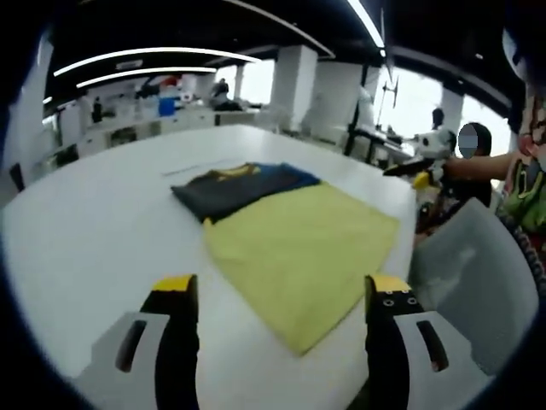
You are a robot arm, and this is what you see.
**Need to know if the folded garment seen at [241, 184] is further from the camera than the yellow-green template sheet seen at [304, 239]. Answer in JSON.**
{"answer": true}

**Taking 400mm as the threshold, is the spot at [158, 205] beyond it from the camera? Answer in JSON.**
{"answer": false}

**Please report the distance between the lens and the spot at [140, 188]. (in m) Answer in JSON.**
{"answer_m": 0.348}

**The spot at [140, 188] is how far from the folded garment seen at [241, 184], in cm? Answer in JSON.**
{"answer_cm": 26.4}

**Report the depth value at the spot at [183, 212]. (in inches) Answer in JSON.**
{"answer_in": 12.0}

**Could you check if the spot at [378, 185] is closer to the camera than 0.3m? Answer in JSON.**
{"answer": false}

